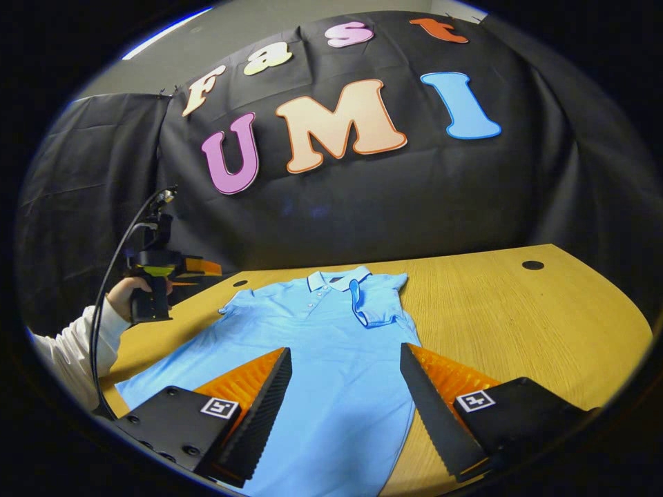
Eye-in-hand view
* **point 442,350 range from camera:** 8.7 in
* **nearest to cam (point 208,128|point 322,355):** point 322,355
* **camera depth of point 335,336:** 12.1 in
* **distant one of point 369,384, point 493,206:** point 493,206
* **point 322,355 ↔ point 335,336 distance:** 1.9 in
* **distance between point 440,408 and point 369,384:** 6.6 in
